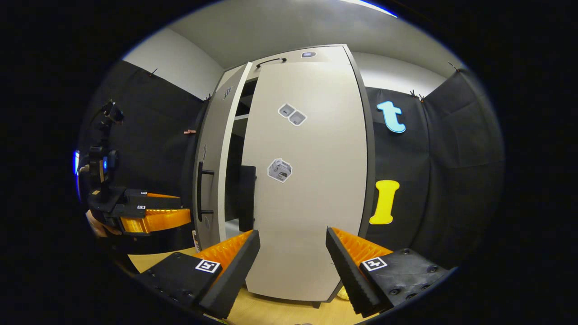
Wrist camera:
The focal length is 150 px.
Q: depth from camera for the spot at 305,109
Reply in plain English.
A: The camera is 11.5 in from the spot at 305,109.
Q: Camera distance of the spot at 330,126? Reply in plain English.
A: The camera is 10.8 in from the spot at 330,126.
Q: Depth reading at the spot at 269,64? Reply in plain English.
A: The camera is 15.0 in from the spot at 269,64.
